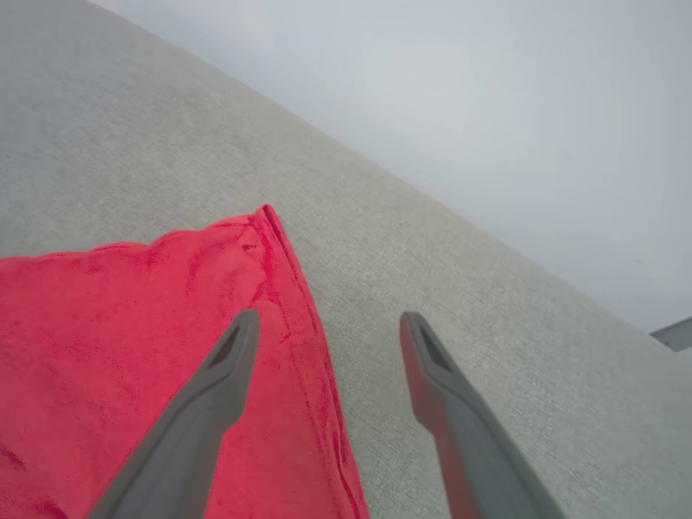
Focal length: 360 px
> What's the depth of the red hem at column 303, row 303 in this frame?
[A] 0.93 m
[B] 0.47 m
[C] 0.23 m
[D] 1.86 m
[C]
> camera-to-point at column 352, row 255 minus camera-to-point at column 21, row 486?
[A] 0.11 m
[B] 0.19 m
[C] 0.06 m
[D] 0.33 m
[A]
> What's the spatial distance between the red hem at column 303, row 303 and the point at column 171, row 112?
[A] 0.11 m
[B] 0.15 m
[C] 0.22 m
[C]
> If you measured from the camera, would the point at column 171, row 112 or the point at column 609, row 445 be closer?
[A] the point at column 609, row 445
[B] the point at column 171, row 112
[A]
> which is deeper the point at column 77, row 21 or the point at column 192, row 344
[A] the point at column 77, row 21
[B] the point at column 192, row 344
[A]
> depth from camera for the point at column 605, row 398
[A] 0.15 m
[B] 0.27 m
[B]
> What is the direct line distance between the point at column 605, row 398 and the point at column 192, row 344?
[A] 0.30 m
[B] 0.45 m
[A]
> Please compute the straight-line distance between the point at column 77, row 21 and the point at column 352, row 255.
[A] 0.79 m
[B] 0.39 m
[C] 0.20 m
[B]
